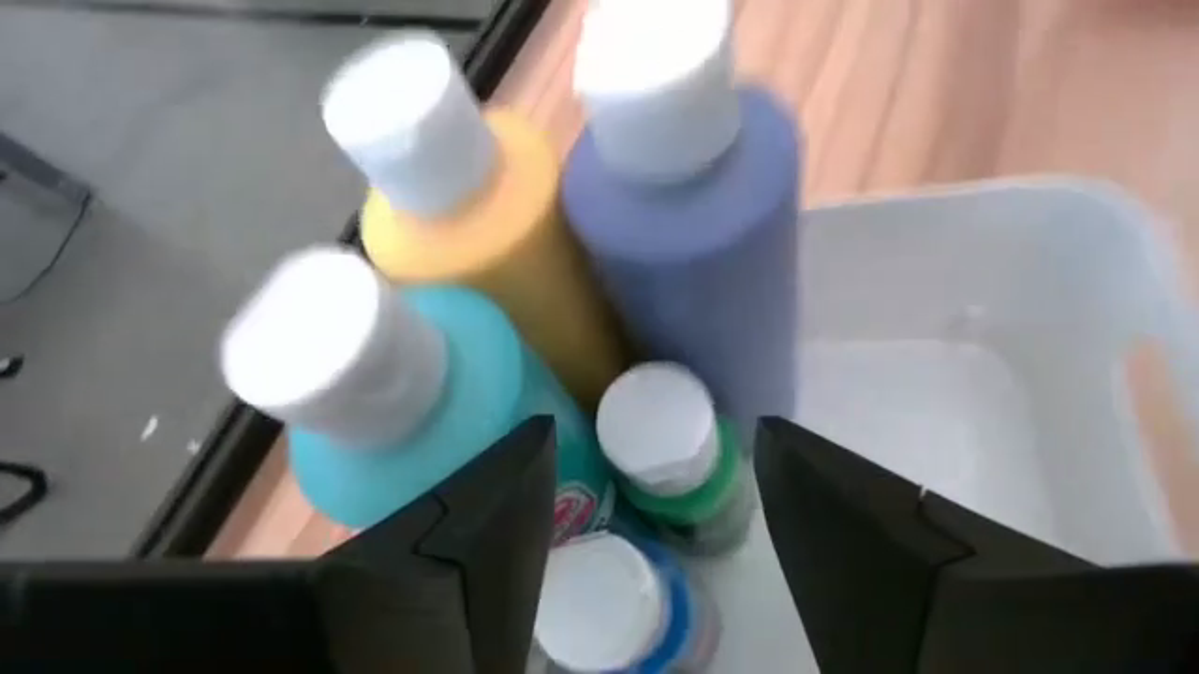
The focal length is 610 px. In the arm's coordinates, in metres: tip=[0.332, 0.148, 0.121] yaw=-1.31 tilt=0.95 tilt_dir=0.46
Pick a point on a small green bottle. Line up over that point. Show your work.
Small green bottle: pixel (666, 450)
Where the gripper would land: (701, 525)
Offset right in the image ≈ -0.002 m
Offset up in the image ≈ 0.007 m
Image right, in the arm's axes = (cos(yaw), sin(yaw)) = (cos(-1.31), sin(-1.31)) = (0.258, -0.966)
Image up, in the arm's axes = (-sin(yaw), cos(yaw)) = (0.966, 0.258)
Move = offset right × image right + offset up × image up = -0.002 × (0.258, -0.966) + 0.007 × (0.966, 0.258) = (0.006, 0.004) m
New position = tip + move = (0.332, 0.148) + (0.006, 0.004) = (0.338, 0.152) m
Length of the move = √(0.006² + 0.004²) = 0.007 m
Lined up before the move (within 0.02 m)? 0.007 < 0.02, so yes
